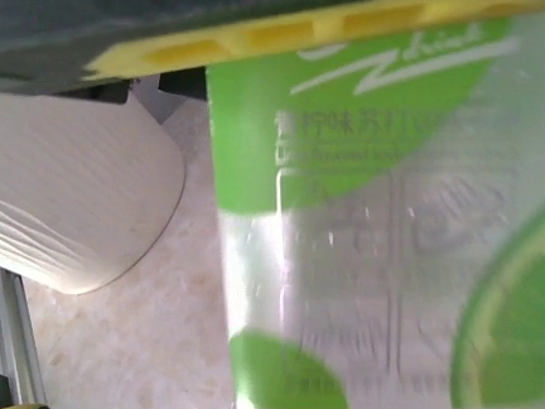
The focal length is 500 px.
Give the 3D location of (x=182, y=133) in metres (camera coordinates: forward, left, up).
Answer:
(0.620, 0.109, 0.086)

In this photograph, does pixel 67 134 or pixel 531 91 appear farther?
pixel 67 134

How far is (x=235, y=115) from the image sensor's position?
71mm

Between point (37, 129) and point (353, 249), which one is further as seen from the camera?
point (37, 129)

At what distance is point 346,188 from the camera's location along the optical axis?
0.068 metres

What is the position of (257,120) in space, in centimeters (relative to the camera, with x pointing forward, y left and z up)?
(6.9, 0.2, 1.1)

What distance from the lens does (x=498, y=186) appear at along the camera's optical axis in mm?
66

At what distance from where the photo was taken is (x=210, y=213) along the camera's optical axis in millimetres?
501

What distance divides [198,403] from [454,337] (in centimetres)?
34.7

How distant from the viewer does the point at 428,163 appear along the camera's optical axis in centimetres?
6.6

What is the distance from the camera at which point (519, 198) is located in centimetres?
6.6

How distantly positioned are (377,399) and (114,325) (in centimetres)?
45.6

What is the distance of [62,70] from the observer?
2.25 inches

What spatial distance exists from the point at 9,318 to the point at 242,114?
0.630 metres

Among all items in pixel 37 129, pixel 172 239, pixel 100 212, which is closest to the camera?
pixel 37 129

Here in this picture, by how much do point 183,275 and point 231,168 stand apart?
411 mm

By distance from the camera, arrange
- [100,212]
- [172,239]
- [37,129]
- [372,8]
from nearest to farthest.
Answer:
1. [372,8]
2. [37,129]
3. [100,212]
4. [172,239]

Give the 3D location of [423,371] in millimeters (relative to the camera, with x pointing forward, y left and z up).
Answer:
(70, -22, -24)

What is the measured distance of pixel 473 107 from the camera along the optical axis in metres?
0.064

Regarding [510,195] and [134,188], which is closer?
[510,195]

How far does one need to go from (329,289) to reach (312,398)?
1.7cm

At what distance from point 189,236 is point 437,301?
44.3 cm

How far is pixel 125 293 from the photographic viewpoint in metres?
0.503
